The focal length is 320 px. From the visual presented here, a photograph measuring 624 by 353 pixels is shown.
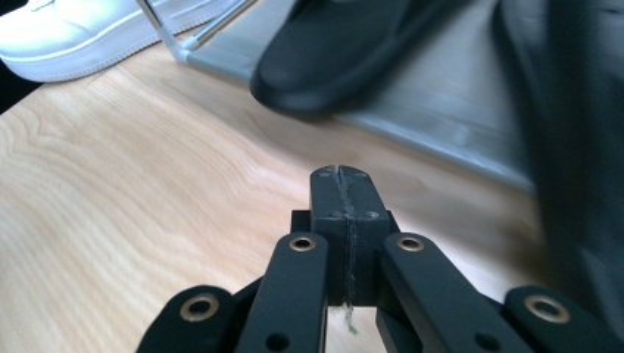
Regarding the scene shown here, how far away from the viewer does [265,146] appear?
0.701 feet

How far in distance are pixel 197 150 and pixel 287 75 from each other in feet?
0.288

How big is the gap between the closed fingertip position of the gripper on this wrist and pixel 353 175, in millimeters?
16

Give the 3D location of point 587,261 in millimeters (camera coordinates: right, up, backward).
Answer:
(88, -27, -101)

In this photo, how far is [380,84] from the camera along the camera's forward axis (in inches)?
8.36

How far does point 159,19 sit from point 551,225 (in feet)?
1.045

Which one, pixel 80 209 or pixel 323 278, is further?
pixel 80 209

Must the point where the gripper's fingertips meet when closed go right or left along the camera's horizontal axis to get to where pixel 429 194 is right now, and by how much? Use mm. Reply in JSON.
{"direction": "right", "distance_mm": 52}

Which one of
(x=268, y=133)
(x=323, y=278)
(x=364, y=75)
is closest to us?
(x=323, y=278)

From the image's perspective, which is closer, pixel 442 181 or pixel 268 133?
pixel 442 181

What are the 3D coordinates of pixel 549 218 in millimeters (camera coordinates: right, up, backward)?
(105, -19, -140)

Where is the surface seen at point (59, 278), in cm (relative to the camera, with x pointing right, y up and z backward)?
(-15.4, -6.3, -19.4)

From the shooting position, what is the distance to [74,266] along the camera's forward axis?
196 mm

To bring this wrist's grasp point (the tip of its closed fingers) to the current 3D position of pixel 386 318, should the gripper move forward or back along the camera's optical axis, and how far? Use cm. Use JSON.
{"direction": "back", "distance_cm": 4.2}

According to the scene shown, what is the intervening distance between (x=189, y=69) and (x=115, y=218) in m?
0.154

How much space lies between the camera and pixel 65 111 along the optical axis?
312 millimetres

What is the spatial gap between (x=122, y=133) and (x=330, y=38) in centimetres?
18.8

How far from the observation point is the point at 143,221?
20.3cm

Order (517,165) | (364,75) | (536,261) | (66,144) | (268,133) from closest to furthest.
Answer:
(536,261)
(517,165)
(364,75)
(268,133)
(66,144)

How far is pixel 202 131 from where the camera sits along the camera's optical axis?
0.239 meters

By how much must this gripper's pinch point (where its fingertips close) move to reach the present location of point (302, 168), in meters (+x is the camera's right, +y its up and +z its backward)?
(-0.014, 0.011, -0.082)

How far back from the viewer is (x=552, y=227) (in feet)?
0.451

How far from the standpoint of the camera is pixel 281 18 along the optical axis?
296 millimetres

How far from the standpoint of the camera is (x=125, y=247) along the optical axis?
19.4 cm

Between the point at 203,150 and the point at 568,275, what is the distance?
0.209 m

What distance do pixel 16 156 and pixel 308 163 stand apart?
27.8 centimetres

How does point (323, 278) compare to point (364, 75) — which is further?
point (364, 75)
